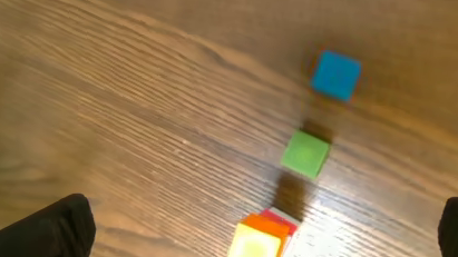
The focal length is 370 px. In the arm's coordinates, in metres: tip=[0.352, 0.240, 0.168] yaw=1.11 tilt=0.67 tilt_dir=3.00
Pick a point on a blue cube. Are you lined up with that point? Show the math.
Blue cube: pixel (335, 75)
Spot straight below the gripper: (323, 176)
Gap right in the image ≈ 0.010 m
Gap up in the image ≈ 0.071 m
Image right, in the arm's axes = (cos(yaw), sin(yaw)) = (cos(1.11), sin(1.11)) = (0.445, 0.896)
Image up, in the arm's axes = (-sin(yaw), cos(yaw)) = (-0.896, 0.445)
Move = gap right × image right + gap up × image up = 0.010 × (0.445, 0.896) + 0.071 × (-0.896, 0.445) = (-0.059, 0.041) m
Goal = tip + move = (0.352, 0.240) + (-0.059, 0.041) = (0.293, 0.281) m
Length of the move = √((-0.059)² + 0.041²) = 0.072 m
Lined up (within 0.02 m)? 0.072 ≥ 0.02, so no
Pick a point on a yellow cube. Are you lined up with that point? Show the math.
Yellow cube: pixel (253, 248)
Spot straight below the gripper: (323, 176)
Gap right in the image ≈ -0.033 m
Gap up in the image ≈ -0.037 m
Image right, in the arm's axes = (cos(yaw), sin(yaw)) = (cos(1.11), sin(1.11)) = (0.445, 0.896)
Image up, in the arm's axes = (-sin(yaw), cos(yaw)) = (-0.896, 0.445)
Move = gap right × image right + gap up × image up = -0.033 × (0.445, 0.896) + (-0.037) × (-0.896, 0.445) = (0.018, -0.046) m
Goal = tip + move = (0.352, 0.240) + (0.018, -0.046) = (0.370, 0.194) m
Length of the move = √(0.018² + (-0.046)²) = 0.049 m
Lined up (within 0.02 m)? 0.049 ≥ 0.02, so no
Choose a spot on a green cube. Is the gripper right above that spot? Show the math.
Green cube: pixel (305, 154)
Spot straight below the gripper: (323, 176)
Gap right in the image ≈ -0.010 m
Gap up in the image ≈ 0.016 m
Image right, in the arm's axes = (cos(yaw), sin(yaw)) = (cos(1.11), sin(1.11)) = (0.445, 0.896)
Image up, in the arm's axes = (-sin(yaw), cos(yaw)) = (-0.896, 0.445)
Move = gap right × image right + gap up × image up = -0.010 × (0.445, 0.896) + 0.016 × (-0.896, 0.445) = (-0.019, -0.002) m
Goal = tip + move = (0.352, 0.240) + (-0.019, -0.002) = (0.333, 0.238) m
Length of the move = √((-0.019)² + (-0.002)²) = 0.019 m
Lined up (within 0.02 m)? 0.019 < 0.02, so yes
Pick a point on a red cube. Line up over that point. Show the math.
Red cube: pixel (285, 221)
Spot straight below the gripper: (323, 176)
Gap right in the image ≈ -0.022 m
Gap up in the image ≈ -0.029 m
Image right, in the arm's axes = (cos(yaw), sin(yaw)) = (cos(1.11), sin(1.11)) = (0.445, 0.896)
Image up, in the arm's axes = (-sin(yaw), cos(yaw)) = (-0.896, 0.445)
Move = gap right × image right + gap up × image up = -0.022 × (0.445, 0.896) + (-0.029) × (-0.896, 0.445) = (0.016, -0.033) m
Goal = tip + move = (0.352, 0.240) + (0.016, -0.033) = (0.368, 0.207) m
Length of the move = √(0.016² + (-0.033)²) = 0.037 m
Already lined up (within 0.02 m)? 0.037 ≥ 0.02, so no
